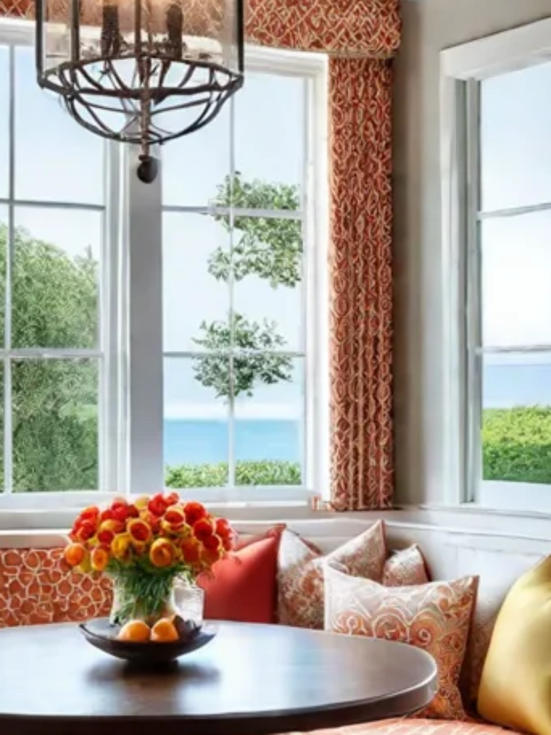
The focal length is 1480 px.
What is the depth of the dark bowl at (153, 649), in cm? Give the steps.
Edge pixels: (80, 629), (214, 637)
Physical size ≈ 28.8 cm
Apparent size = √((214 - 80)² + (637 - 629)²) = 134 px
Depth = focal length · physical size / apparent size = 1480 · 28.8 / 134 = 318.1 cm
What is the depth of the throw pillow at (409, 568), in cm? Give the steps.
Edge pixels: (381, 580), (430, 580)
Physical size ≈ 14.6 cm
Apparent size = 430 - 381 = 49 px
Depth = focal length · physical size / apparent size = 1480 · 14.6 / 49 = 441.0 cm
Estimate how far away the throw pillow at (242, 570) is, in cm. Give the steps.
Edge pixels: (274, 528), (274, 623)
Physical size ≈ 28.2 cm
Apparent size = 623 - 528 = 95 px
Depth = focal length · physical size / apparent size = 1480 · 28.2 / 95 = 439.3 cm
